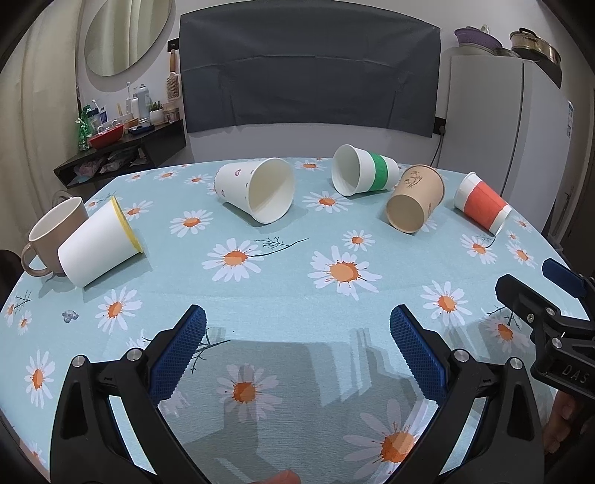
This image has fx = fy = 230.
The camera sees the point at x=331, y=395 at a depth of 11.7 cm.
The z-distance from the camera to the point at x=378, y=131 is 89.7 cm.
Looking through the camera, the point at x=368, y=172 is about 29.1 cm away.
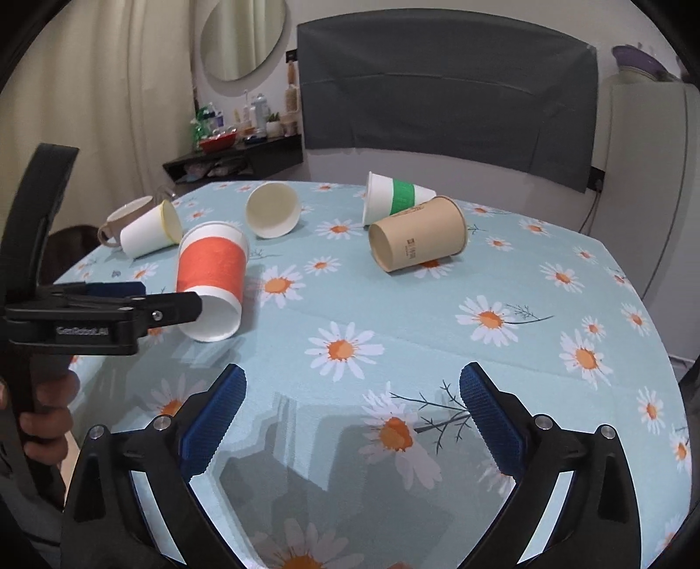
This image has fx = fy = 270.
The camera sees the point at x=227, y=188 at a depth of 58.6 cm.
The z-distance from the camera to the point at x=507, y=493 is 9.9 cm.
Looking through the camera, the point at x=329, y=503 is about 10.8 cm away.
